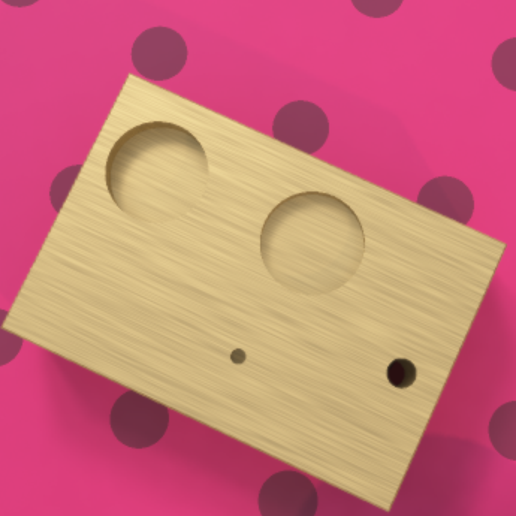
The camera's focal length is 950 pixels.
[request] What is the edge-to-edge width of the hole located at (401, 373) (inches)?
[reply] 0.3
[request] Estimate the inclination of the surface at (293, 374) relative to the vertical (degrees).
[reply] 90
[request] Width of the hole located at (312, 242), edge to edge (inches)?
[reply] 1.1
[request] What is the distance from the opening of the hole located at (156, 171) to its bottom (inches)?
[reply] 0.3
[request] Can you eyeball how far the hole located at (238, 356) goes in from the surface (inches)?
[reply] 0.2
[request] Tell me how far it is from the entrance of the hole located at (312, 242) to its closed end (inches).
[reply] 0.2
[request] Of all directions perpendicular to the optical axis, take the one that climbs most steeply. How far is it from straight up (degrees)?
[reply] 82
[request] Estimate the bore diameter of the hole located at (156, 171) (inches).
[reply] 1.1
